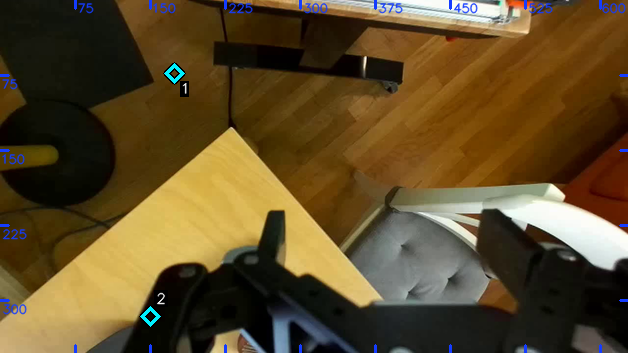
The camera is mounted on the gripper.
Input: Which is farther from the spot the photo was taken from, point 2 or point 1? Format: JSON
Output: {"value": "point 1"}
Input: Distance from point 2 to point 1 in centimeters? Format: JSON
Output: {"value_cm": 144.6}
